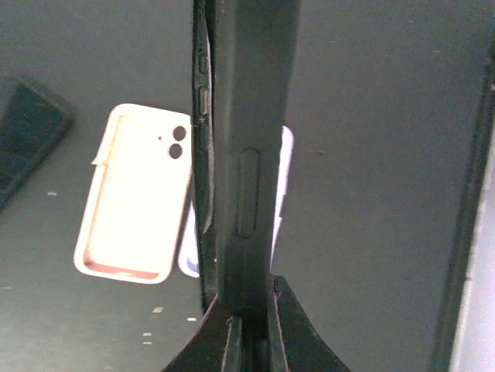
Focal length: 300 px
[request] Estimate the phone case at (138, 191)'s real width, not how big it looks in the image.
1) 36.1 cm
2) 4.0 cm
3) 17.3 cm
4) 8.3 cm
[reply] 4
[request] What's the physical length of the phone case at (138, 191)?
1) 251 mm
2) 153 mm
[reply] 2
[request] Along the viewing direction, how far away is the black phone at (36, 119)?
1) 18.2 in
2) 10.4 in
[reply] 2
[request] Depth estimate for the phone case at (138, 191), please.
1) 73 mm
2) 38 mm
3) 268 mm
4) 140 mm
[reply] 3
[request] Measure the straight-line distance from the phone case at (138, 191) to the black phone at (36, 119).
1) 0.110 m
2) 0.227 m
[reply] 1
